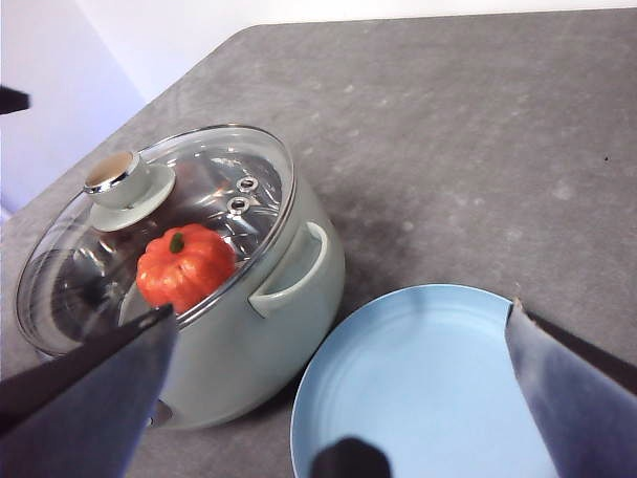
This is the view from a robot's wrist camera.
Input: How far does the hand need to go straight ahead to be even with the pumpkin located at <187, 267>? Round it. Tell me briefly.
Output: 9 inches forward.
Input: Could you tell me how far to the left or right the pumpkin located at <187, 267> is from the fingers? Round it. Tell me briefly.
Output: About 5 inches left, I think.
